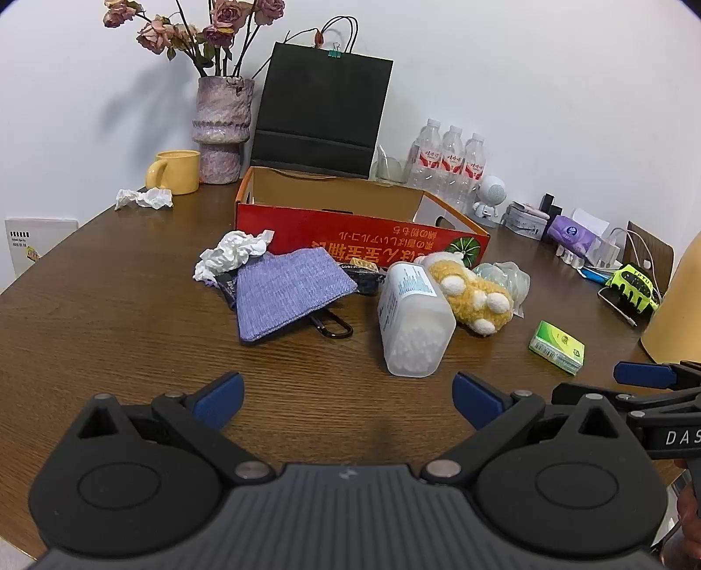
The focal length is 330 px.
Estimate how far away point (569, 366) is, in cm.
29.4
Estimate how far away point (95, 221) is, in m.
0.395
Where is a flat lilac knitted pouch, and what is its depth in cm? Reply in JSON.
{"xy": [292, 292], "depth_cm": 26.2}
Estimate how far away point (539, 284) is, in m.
0.512
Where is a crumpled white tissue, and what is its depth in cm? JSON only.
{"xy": [232, 257], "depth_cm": 30.9}
